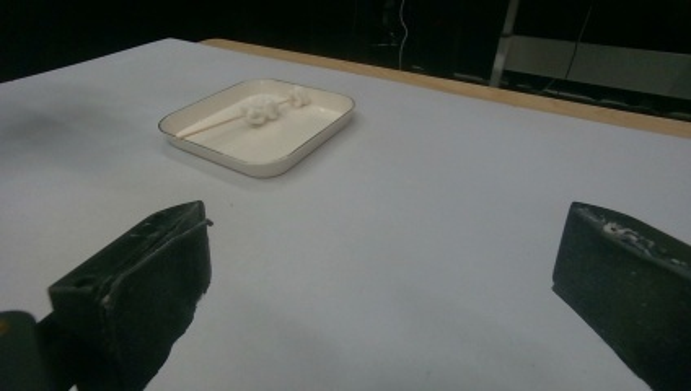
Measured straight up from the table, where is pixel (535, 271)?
about 0.0 cm

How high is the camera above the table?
about 16.5 cm

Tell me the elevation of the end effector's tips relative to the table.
about 9.1 cm

